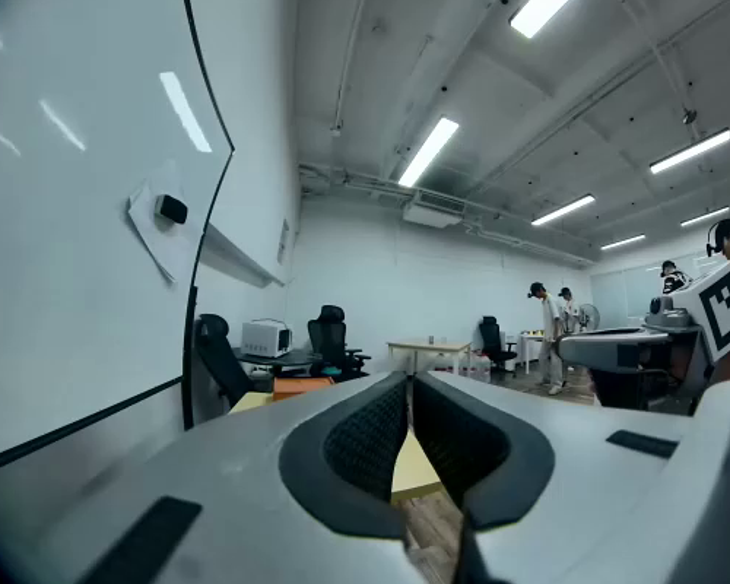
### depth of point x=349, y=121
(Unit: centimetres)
219.1

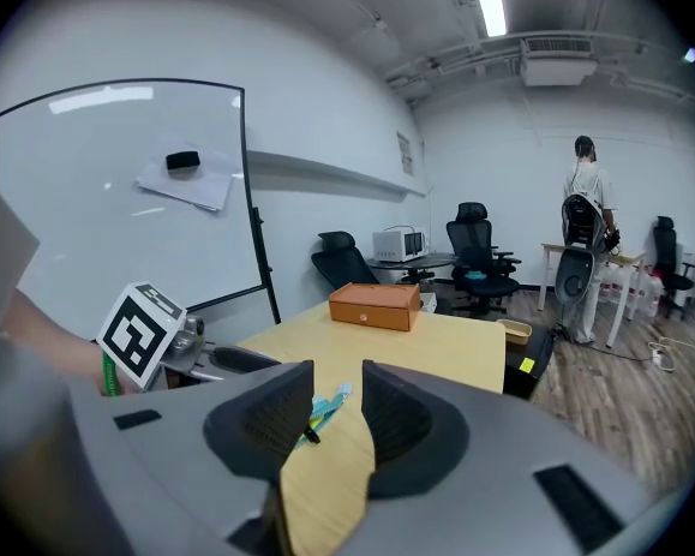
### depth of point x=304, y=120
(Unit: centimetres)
90.9

